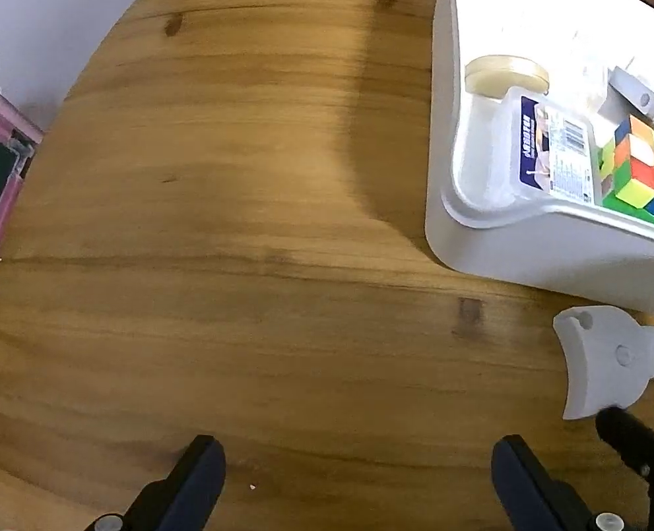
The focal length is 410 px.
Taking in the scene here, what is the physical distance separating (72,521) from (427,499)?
179 mm

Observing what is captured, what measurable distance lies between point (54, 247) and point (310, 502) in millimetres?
200

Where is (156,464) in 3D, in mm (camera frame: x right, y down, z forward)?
(-81, 88, 159)

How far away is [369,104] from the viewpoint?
238 millimetres

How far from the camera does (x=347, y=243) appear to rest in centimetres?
20.1

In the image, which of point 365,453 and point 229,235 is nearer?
point 365,453

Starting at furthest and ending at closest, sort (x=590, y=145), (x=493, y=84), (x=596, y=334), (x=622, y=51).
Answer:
1. (x=622, y=51)
2. (x=493, y=84)
3. (x=590, y=145)
4. (x=596, y=334)

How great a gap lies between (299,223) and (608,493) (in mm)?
218

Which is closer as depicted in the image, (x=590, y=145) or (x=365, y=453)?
(x=365, y=453)

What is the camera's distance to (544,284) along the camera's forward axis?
0.178 m

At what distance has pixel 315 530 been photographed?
0.149 m

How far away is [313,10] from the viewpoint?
0.927 ft

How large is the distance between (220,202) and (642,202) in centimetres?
22.3

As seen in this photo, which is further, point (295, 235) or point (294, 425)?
point (295, 235)

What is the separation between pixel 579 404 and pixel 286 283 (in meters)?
0.152

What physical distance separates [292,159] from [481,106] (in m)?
0.127

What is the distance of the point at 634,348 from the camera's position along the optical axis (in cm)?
15.6

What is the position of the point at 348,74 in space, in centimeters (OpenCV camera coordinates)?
(1.2, -12.8, 24.9)

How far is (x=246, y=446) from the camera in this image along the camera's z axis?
0.536 feet

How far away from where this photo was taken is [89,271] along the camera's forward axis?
19.6cm

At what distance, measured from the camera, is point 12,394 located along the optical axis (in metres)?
0.170

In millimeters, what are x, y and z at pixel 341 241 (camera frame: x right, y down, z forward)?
(7, -12, 201)

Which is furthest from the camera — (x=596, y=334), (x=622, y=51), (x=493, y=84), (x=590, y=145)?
(x=622, y=51)
